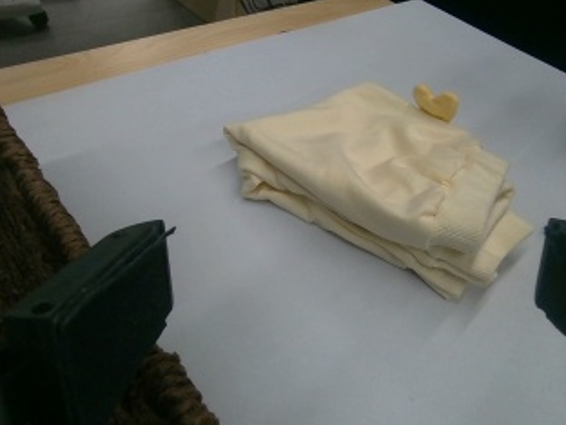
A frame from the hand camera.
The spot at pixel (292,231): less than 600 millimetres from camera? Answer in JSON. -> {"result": true}
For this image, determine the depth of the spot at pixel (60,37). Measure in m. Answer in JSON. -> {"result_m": 1.619}
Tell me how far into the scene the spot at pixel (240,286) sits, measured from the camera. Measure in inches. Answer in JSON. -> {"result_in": 9.6}
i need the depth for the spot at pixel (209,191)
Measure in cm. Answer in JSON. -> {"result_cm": 29.5}
